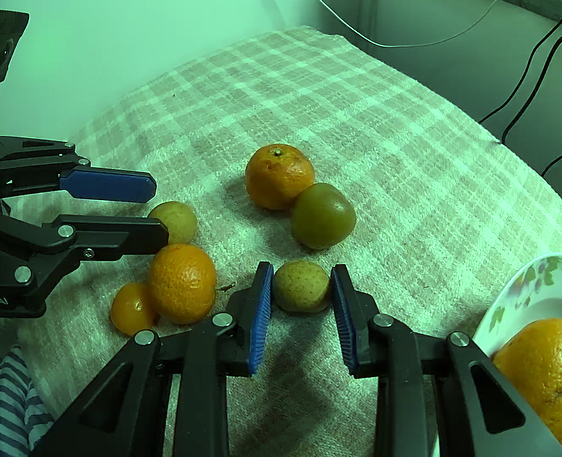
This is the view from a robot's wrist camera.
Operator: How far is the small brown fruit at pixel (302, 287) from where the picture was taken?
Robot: Depth: 10.7 cm.
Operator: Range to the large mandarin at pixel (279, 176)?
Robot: Its depth is about 13.0 cm.
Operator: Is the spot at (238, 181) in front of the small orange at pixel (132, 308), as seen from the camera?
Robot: no
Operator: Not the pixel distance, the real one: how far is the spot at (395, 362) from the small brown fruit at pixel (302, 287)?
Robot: About 5.4 cm.
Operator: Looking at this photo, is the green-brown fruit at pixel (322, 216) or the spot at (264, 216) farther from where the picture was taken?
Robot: That would be the spot at (264, 216).
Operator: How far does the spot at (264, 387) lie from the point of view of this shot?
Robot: The camera is 10.3 cm from the spot at (264, 387).
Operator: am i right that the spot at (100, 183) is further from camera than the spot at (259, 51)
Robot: no
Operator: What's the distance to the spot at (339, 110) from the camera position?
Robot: Its depth is about 19.5 cm.
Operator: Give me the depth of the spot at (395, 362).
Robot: 6.0 cm or so.
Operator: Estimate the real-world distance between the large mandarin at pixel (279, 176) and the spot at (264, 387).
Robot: Around 10.4 cm.
